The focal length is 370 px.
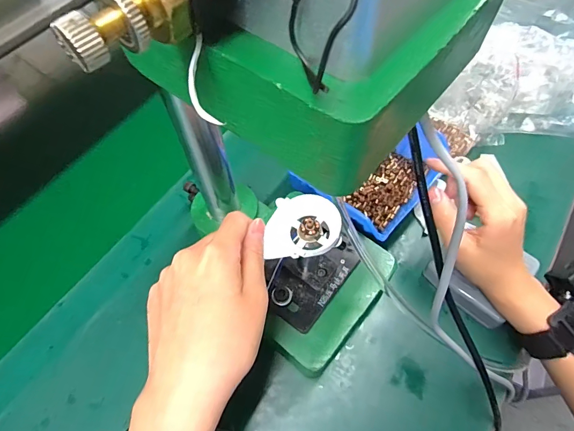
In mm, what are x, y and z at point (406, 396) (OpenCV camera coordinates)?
(103, 156, 321)

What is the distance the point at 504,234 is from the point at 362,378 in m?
0.17

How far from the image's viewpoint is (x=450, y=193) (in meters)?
0.32

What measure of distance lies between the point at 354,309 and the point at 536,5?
0.58 metres

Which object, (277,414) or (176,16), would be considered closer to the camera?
(176,16)

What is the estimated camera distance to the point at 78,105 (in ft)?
3.65

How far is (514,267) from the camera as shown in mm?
302

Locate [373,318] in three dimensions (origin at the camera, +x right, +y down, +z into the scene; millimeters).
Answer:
(82, 98, 353)

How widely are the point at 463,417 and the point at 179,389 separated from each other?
244 mm

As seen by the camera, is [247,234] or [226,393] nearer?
[226,393]

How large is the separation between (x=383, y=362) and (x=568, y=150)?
34.5cm

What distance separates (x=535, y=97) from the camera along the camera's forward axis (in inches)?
17.69

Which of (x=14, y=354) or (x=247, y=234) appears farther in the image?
(x=14, y=354)

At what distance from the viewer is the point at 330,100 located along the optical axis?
0.09 meters

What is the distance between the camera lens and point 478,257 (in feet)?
0.99

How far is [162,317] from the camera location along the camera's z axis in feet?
0.68

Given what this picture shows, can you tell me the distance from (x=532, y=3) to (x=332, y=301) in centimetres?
58.8

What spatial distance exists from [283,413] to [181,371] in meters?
0.17

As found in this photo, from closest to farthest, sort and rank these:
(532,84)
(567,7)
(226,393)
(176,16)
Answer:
(176,16), (226,393), (532,84), (567,7)

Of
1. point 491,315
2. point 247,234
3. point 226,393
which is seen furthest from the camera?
point 491,315

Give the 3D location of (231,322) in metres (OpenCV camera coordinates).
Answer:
(-0.029, 0.057, 0.197)

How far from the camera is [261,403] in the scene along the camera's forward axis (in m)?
0.32

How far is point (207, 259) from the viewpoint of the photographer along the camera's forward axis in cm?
20.9
